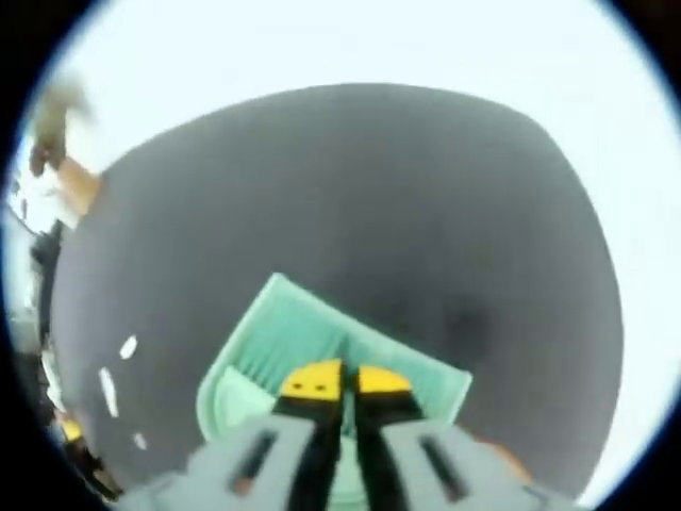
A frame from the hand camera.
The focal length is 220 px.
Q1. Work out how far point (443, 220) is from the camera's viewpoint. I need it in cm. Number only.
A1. 15.4

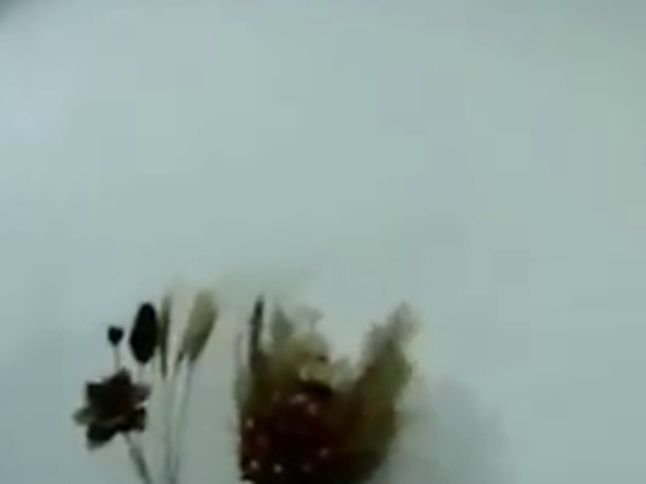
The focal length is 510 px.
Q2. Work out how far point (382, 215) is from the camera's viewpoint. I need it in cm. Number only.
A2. 65.8

